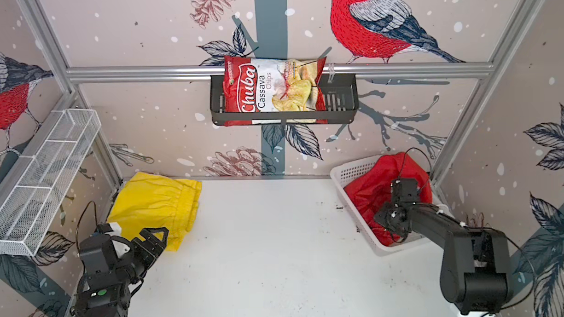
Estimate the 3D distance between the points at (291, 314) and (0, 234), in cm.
69.5
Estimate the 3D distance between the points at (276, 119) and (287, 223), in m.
0.346
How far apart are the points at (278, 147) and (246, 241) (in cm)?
37.1
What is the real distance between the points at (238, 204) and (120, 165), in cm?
48.1
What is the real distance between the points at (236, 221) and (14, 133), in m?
0.631
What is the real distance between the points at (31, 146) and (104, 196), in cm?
44.4
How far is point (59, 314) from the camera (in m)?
0.930
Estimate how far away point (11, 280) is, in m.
0.767
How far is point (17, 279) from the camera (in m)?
0.786
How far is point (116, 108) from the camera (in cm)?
107.9
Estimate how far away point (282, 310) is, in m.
0.919
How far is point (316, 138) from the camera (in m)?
1.186
